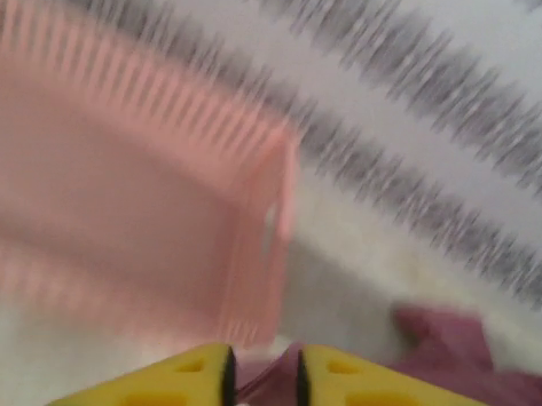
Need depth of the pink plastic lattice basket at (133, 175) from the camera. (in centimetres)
45.3
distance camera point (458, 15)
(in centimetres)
39.9
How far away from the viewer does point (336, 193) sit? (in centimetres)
56.6
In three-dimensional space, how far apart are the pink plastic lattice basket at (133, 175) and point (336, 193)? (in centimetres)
24.8
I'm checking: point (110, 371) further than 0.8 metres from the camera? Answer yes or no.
no
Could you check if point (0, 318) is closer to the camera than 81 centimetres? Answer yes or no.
yes
